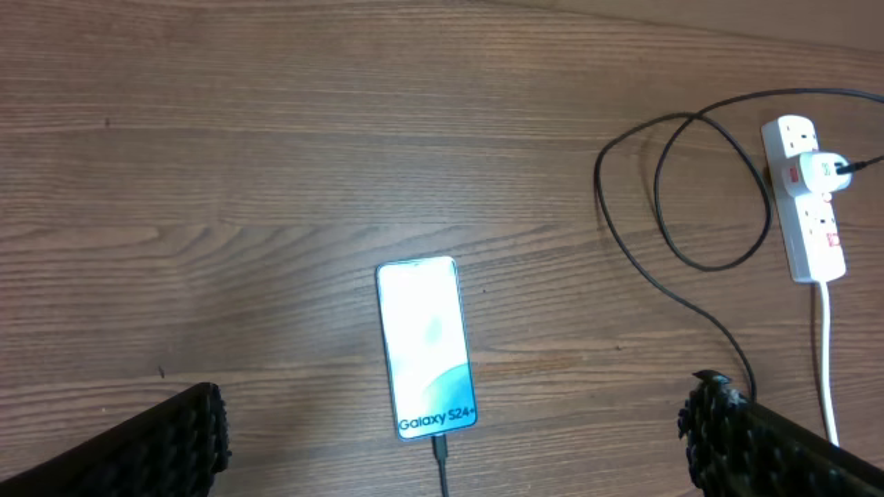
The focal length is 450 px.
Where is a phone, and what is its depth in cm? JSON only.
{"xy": [419, 289], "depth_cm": 41.7}
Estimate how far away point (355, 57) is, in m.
0.45
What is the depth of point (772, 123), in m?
0.56
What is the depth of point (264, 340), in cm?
38.4
